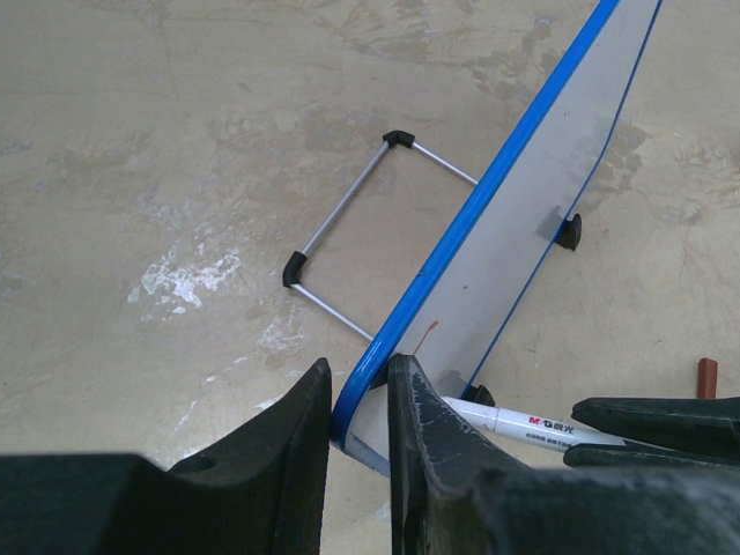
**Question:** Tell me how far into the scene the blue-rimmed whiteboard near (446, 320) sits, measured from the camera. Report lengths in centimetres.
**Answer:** 17 centimetres

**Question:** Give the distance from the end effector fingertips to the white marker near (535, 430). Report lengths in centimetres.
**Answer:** 7 centimetres

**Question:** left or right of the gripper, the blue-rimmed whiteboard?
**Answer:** right

